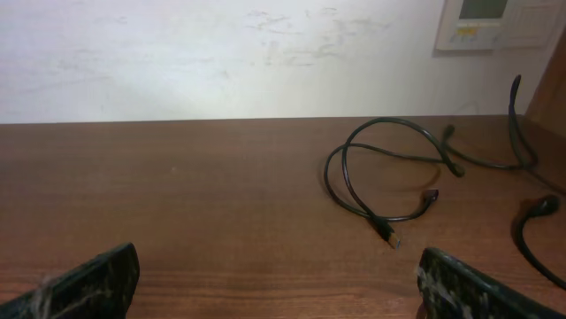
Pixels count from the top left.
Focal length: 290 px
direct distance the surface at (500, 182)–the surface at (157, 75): 62 centimeters
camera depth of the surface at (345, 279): 28 centimeters
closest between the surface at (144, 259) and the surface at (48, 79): The surface at (144, 259)
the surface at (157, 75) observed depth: 57 centimeters
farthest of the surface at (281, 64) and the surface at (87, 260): The surface at (281, 64)
